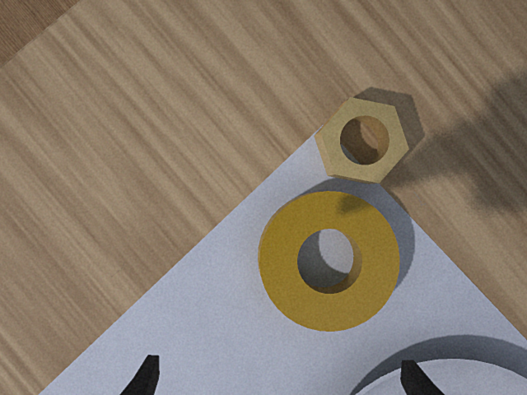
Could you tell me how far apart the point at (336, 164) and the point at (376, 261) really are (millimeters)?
Around 52 mm
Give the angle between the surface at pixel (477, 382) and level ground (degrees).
Around 29 deg
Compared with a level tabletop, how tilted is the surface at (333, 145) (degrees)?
Around 0 deg
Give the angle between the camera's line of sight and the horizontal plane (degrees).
Around 87 deg
